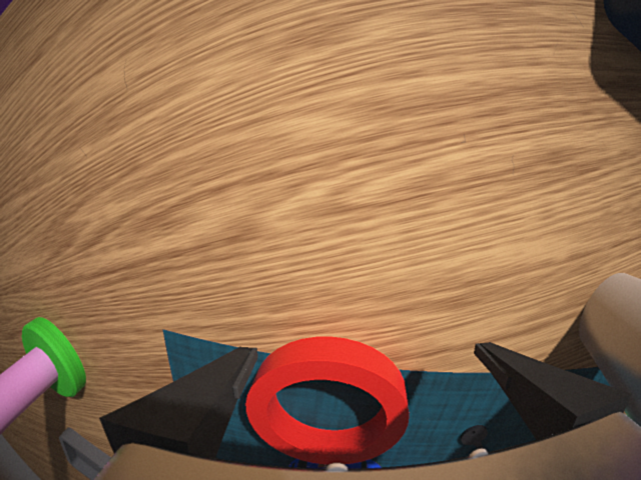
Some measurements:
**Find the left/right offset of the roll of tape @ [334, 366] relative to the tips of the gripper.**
Left by 0.7 in.

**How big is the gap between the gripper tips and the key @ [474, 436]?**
About 6.0 in.

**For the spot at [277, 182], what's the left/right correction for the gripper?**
Left by 1.8 in.

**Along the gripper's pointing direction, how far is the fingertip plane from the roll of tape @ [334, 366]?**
About 0.7 in.

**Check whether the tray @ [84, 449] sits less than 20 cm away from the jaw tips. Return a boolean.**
False

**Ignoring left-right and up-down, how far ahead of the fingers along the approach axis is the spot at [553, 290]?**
About 1.0 in.

